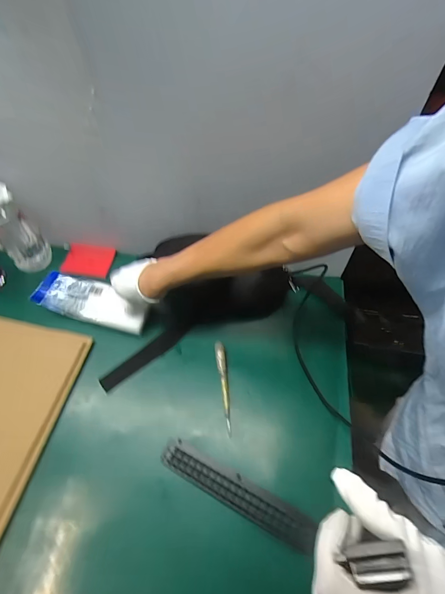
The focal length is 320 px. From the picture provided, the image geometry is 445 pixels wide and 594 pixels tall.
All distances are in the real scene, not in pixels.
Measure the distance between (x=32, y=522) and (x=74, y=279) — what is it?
40.3 centimetres

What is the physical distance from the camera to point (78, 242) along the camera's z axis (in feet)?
2.252

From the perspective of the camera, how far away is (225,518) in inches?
18.39

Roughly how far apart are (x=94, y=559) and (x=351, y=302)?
107.9 cm

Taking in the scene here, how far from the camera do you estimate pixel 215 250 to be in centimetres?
39.9

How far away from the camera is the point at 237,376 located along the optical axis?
592 millimetres

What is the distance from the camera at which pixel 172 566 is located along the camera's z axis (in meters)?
0.443

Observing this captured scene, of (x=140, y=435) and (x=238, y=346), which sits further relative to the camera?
(x=238, y=346)

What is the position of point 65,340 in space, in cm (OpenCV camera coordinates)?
(-29.7, 8.3, 59.9)

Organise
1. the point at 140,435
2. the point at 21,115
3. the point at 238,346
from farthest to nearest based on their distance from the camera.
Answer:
the point at 238,346
the point at 140,435
the point at 21,115

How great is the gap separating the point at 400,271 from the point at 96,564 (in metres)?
0.550

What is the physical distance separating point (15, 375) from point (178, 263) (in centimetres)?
41.0

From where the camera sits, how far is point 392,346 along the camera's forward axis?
115.6 centimetres

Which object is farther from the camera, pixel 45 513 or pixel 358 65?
pixel 45 513

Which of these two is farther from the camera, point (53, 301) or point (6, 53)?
point (53, 301)

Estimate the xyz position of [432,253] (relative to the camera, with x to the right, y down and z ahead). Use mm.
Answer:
(167, -34, 252)

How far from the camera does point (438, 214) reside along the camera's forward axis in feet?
0.743

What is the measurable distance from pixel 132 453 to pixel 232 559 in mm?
213

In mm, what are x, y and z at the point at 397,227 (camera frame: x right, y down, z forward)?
(138, -55, 250)

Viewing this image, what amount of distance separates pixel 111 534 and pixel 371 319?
106.5 cm

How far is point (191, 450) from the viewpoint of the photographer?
1.570 feet

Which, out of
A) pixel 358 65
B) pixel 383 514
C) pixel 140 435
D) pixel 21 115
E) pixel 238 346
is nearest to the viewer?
pixel 383 514

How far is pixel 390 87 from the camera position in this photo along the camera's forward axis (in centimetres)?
40.3
